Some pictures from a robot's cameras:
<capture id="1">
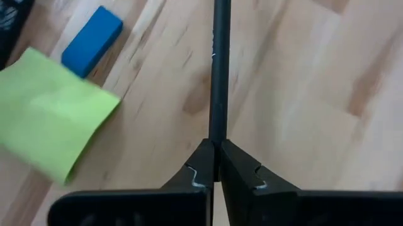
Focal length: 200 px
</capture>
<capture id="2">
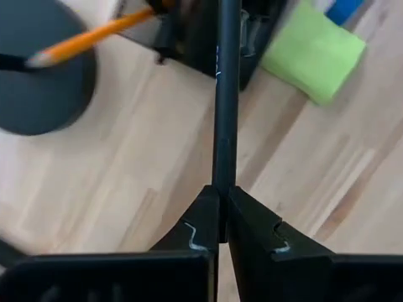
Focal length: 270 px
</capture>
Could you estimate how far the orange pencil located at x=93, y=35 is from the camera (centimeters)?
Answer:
16.5 cm
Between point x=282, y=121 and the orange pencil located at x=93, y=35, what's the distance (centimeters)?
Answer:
19.3 cm
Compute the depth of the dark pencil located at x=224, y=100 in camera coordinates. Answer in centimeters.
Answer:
10.2 cm
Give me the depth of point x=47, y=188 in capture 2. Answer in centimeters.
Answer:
33.8 cm
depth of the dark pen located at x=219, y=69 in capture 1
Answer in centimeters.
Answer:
10.4 cm
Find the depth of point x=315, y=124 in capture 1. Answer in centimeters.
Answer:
14.2 cm
